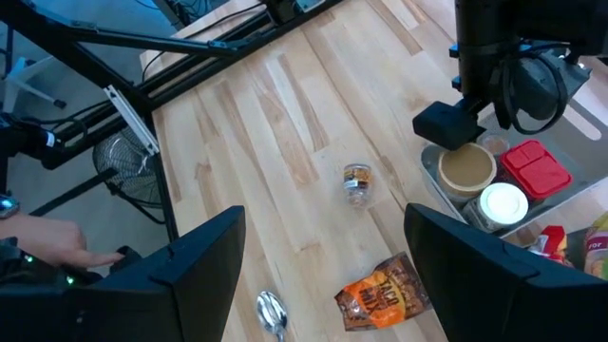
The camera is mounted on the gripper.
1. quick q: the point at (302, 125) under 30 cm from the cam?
No
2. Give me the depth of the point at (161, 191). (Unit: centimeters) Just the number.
60.1
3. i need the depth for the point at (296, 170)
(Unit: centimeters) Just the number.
53.0
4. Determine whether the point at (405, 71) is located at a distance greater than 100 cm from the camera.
No
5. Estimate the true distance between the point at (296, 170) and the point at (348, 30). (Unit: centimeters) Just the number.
30.1
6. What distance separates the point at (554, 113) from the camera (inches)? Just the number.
11.5
